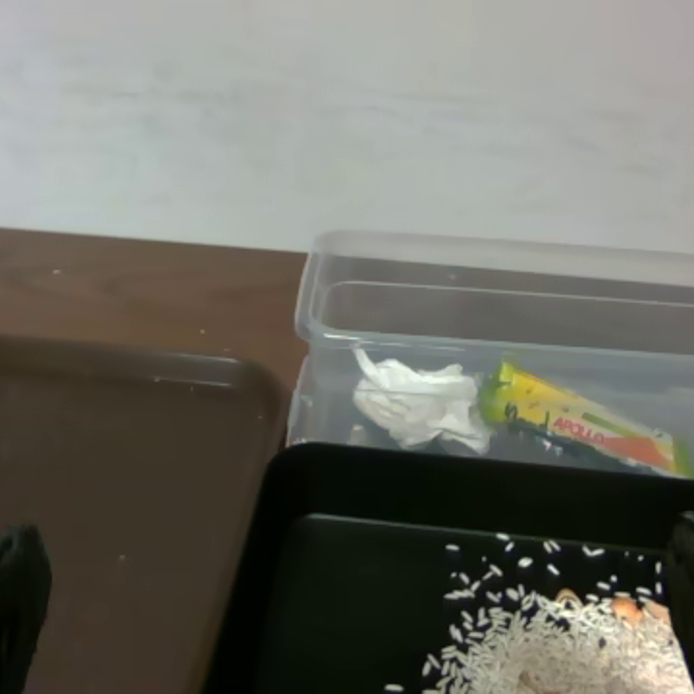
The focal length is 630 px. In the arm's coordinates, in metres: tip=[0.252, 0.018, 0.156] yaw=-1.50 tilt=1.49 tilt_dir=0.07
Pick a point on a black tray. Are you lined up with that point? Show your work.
Black tray: at (338, 617)
Going straight down, the gripper lands: below the picture
Offset right in the picture ≈ 0.003 m
Offset up in the picture ≈ 0.114 m
Picture right, in the arm's axes = (cos(yaw), sin(yaw)) = (cos(-1.50), sin(-1.50)) = (0.071, -0.997)
Picture up, in the arm's axes = (-sin(yaw), cos(yaw)) = (0.997, 0.071)
Move = offset right × picture right + offset up × picture up = 0.003 × (0.071, -0.997) + 0.114 × (0.997, 0.071) = (0.114, 0.005) m
Goal = tip + move = (0.252, 0.018) + (0.114, 0.005) = (0.366, 0.023) m
Length of the move = √(0.114² + 0.005²) = 0.114 m
Lined up (within 0.02 m)? 0.114 ≥ 0.02, so no
